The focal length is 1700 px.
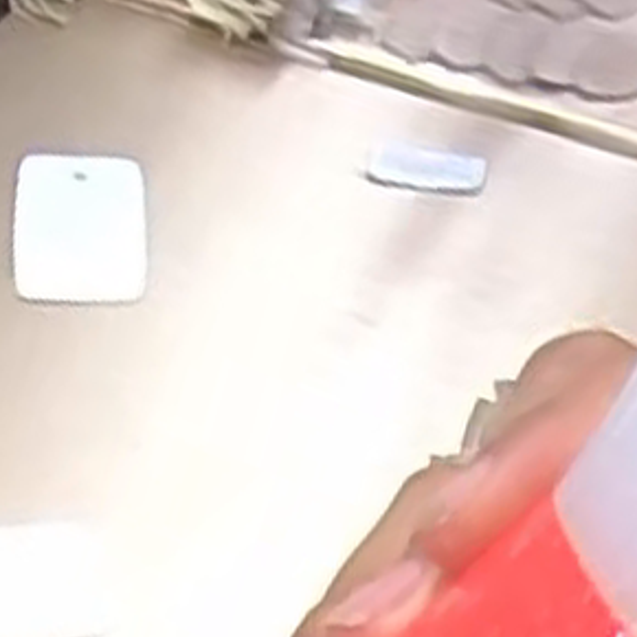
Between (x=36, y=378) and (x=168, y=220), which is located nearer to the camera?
(x=36, y=378)

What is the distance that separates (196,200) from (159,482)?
182 millimetres

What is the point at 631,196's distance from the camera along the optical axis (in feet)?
2.508

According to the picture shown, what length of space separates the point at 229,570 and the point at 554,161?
0.308 metres

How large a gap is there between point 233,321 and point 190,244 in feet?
0.183

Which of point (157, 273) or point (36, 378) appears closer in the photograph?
point (36, 378)

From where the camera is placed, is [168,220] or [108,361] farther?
[168,220]

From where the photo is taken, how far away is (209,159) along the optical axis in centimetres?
74.3

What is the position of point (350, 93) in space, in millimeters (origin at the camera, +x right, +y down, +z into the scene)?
(14, -104, 801)

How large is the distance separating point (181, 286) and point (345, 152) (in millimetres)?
124

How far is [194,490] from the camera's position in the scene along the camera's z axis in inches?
22.48

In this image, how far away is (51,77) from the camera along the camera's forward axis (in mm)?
788

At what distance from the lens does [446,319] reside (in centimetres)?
67.4

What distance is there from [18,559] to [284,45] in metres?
0.364

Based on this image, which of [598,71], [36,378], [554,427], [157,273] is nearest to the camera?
[554,427]

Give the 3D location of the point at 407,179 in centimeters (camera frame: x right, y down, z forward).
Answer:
(3.8, -6.0, 75.1)

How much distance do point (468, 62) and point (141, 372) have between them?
28.2 cm

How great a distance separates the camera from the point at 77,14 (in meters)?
0.836

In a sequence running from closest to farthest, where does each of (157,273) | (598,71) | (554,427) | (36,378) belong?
(554,427) < (36,378) < (157,273) < (598,71)

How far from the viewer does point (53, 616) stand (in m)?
0.518

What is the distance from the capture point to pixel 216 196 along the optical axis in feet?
2.377

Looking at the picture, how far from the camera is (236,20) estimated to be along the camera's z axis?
2.709 feet

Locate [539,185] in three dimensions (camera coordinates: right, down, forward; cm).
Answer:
(9.6, -5.8, 76.1)
